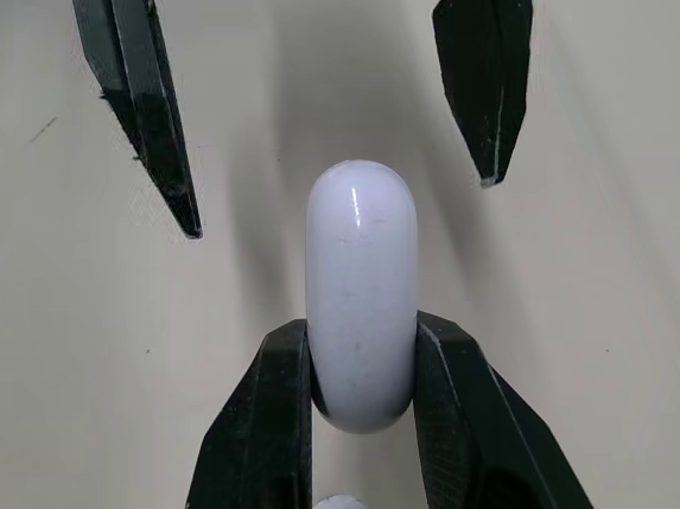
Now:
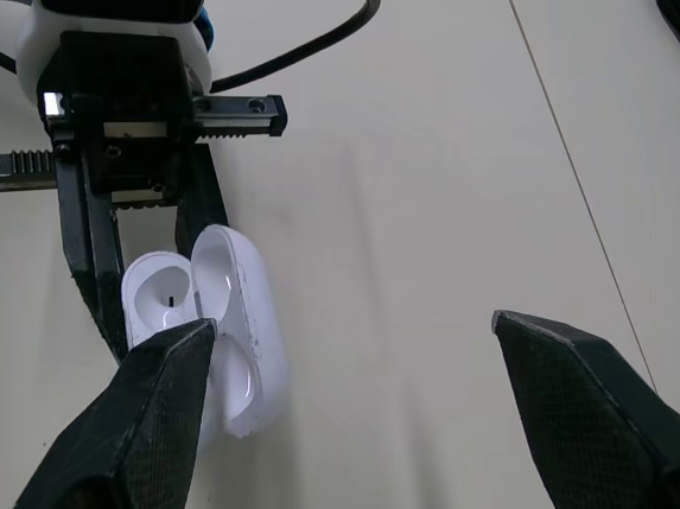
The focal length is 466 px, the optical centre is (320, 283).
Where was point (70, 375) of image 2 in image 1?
[163, 268]
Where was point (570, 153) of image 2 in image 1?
out of view
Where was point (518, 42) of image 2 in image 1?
out of view
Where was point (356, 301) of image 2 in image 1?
hidden
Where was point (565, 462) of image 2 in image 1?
on the gripper
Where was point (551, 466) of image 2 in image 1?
on the gripper
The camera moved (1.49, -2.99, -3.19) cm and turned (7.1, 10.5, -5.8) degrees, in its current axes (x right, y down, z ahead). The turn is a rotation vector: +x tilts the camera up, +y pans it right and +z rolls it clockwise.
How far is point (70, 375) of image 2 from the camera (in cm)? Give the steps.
Same point in image 1: (163, 268)
Lens distortion: small
With the camera's turn undone = (163, 268) rotated by (-7.1, -10.5, 5.8) degrees = (60, 305)
Shift in y = 305 − 375 = -70 px
Pixels from centre = 305 − 283 = 22 px
Depth = (focal length × move down − pixels from centre × move ahead) / shift = (466 × (-2.99) − 22 × (-3.19)) / (-70) = (-1393.34 − (-70.18)) / (-70) = -1323.16 / (-70) = 18.9 cm
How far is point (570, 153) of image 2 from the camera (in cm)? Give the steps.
Same point in image 1: out of view, so can't triangulate
Estimated depth ≈ 32.6 cm
